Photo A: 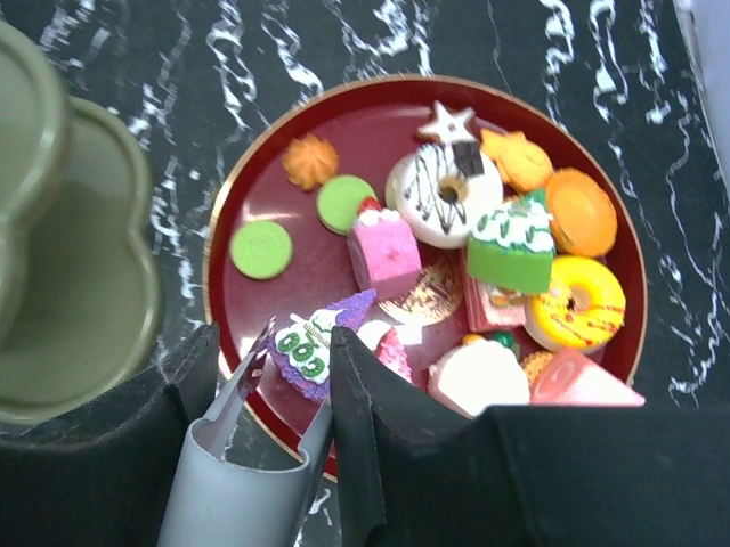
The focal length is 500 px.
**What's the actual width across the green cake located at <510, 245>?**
~4.7 cm

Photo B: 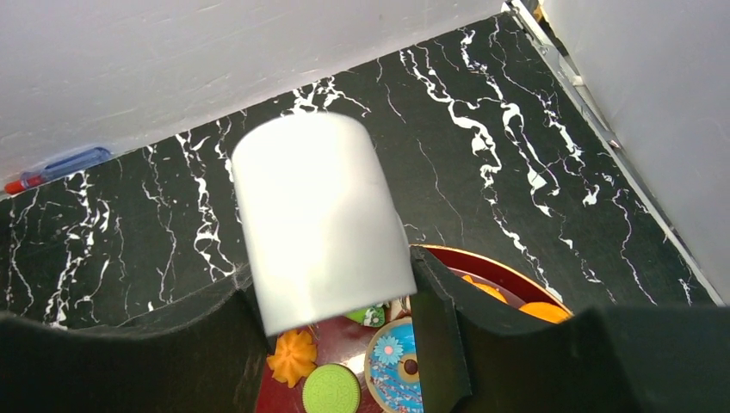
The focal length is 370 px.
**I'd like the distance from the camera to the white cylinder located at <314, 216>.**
~10.5 cm

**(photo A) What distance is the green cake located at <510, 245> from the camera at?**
~28.4 cm

